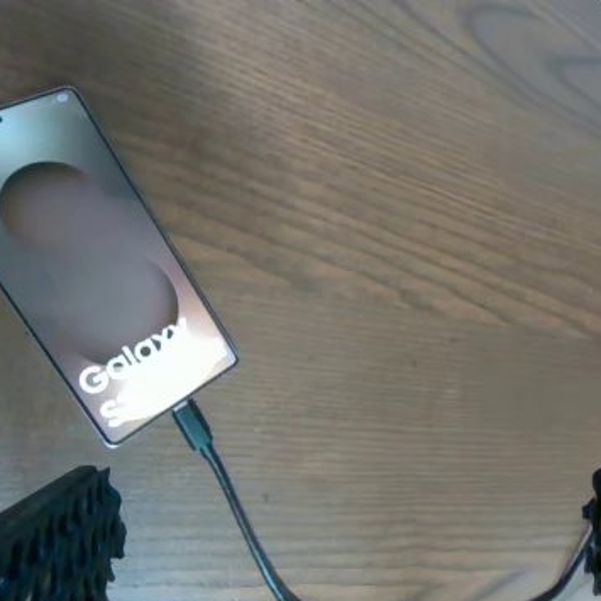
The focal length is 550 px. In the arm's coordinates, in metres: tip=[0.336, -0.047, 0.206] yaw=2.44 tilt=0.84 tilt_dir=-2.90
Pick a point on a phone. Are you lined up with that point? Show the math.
Phone: at (21, 170)
Spot straight below the gripper: (129, 439)
Gap right in the image ≈ -0.060 m
Gap up in the image ≈ 0.122 m
Image right, in the arm's axes = (cos(yaw), sin(yaw)) = (cos(2.44), sin(2.44)) = (-0.764, 0.645)
Image up, in the arm's axes = (-sin(yaw), cos(yaw)) = (-0.645, -0.764)
Move = gap right · image right + gap up · image up = -0.060 · (-0.764, 0.645) + 0.122 · (-0.645, -0.764) = (-0.033, -0.132) m
Target = tip + move = (0.336, -0.047) + (-0.033, -0.132) = (0.303, -0.179) m
Length of the move = √((-0.033)² + (-0.132)²) = 0.136 m
Lined up (within 0.02 m)? 0.136 ≥ 0.02, so no
